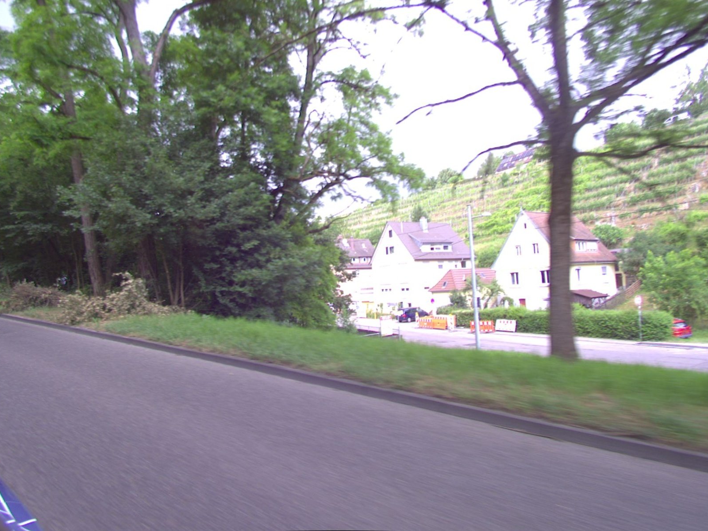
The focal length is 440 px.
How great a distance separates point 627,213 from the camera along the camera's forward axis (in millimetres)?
59864

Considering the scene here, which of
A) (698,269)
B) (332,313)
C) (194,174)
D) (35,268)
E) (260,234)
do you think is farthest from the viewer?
(698,269)

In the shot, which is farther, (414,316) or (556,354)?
(414,316)

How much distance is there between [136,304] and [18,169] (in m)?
12.9

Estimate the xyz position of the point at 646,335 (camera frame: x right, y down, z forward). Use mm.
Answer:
(18861, 4403, 29101)

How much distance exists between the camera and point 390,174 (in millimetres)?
19220

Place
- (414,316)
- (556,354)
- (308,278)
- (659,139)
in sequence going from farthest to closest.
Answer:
(414,316)
(556,354)
(308,278)
(659,139)

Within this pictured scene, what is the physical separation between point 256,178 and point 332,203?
20.3 ft

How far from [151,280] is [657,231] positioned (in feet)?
189

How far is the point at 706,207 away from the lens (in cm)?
5392

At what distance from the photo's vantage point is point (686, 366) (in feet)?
70.3

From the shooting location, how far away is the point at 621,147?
7.50m

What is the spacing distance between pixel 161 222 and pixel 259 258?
121 inches

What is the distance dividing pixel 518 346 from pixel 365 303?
40.2 m

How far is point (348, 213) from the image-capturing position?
1715cm

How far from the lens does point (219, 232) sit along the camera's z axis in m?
14.8

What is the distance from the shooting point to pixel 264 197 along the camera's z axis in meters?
13.7

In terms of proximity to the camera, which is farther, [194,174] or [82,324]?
[194,174]

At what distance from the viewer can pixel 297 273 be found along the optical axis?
13431mm

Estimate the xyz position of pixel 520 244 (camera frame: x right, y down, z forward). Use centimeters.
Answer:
(1672, -212, 4496)

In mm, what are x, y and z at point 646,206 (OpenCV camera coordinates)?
(37465, -7377, 57711)

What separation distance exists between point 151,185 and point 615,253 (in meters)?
47.7

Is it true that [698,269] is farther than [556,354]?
Yes
